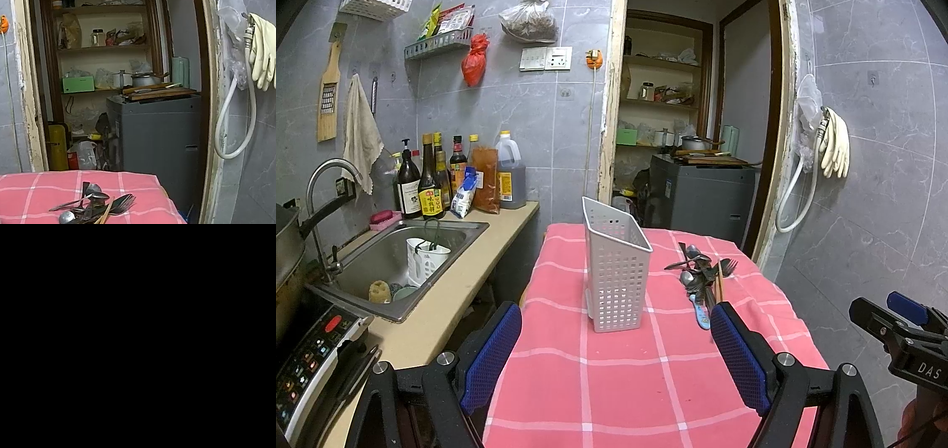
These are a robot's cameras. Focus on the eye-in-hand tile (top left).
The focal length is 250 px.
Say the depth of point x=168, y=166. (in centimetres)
131.2 centimetres
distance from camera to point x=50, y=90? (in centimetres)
191.8 centimetres
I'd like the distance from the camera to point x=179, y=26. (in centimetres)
167.9 centimetres
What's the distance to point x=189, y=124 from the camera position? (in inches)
51.6 inches
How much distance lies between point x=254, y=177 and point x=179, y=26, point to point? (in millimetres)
1182 millimetres
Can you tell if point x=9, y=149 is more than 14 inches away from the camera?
yes
